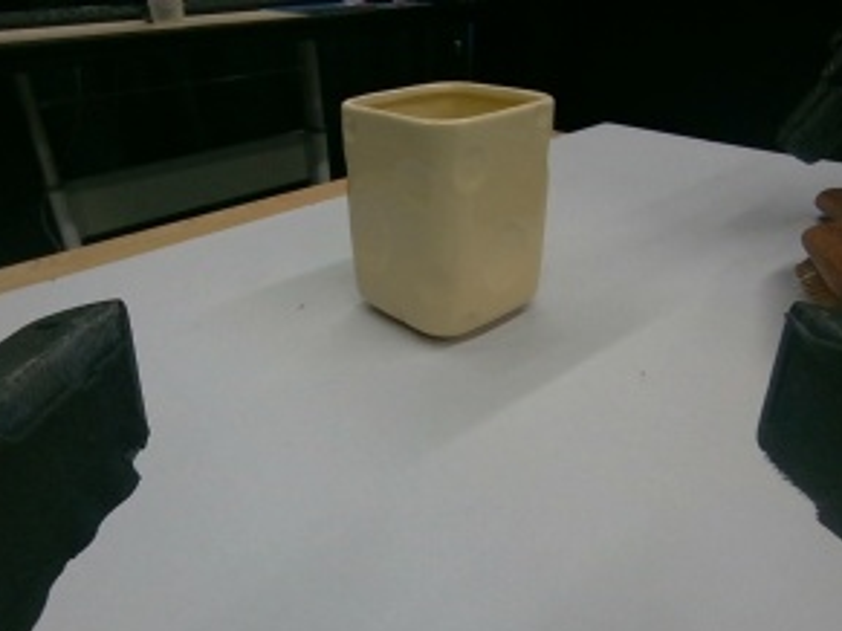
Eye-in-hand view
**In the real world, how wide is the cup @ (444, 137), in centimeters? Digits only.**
9.8

